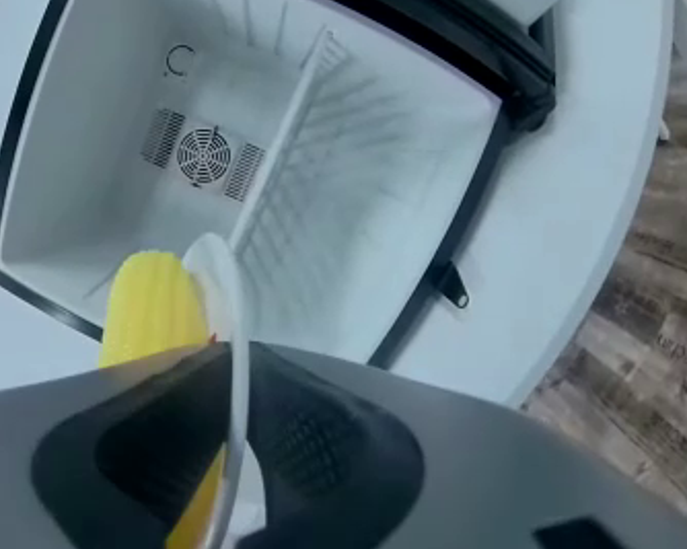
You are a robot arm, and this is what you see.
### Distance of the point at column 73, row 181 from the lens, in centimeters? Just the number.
26.9

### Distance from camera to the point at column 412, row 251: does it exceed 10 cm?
Yes.

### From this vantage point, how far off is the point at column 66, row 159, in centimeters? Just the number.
23.6

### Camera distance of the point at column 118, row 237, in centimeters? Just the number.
38.6

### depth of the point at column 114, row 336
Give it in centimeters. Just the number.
12.1

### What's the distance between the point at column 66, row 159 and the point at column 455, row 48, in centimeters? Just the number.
42.1

